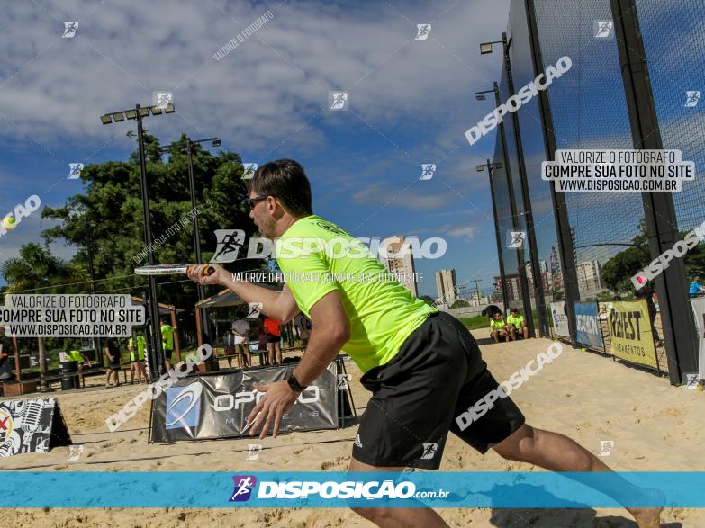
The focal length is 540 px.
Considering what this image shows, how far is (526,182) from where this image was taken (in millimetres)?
16127

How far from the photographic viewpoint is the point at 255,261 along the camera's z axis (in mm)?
31577

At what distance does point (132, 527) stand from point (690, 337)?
20.6 ft

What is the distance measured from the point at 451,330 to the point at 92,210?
30653 mm

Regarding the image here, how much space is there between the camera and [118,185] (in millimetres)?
29030

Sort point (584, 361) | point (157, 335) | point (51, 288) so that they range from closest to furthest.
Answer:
point (584, 361), point (157, 335), point (51, 288)

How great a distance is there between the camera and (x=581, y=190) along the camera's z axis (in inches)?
385

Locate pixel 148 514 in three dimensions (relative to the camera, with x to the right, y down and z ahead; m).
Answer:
(-1.46, 1.79, 3.78)

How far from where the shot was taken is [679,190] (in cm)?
654

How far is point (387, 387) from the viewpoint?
2.10 m

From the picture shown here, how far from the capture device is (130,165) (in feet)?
97.6

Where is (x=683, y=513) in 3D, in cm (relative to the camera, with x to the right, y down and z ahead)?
(184, 138, 302)

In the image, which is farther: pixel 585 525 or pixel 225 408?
pixel 225 408

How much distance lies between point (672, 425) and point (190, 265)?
181 inches

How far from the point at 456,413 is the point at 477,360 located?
0.32 meters

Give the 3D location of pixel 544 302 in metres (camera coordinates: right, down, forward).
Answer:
(5.97, 1.21, 16.87)

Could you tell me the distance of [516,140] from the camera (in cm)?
1643

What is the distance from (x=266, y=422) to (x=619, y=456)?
337cm

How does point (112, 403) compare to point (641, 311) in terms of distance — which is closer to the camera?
point (641, 311)

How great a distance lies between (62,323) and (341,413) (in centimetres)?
1230

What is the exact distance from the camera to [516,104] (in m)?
15.8

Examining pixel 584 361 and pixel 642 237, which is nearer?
pixel 642 237

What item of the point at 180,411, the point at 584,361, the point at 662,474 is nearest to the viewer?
the point at 662,474
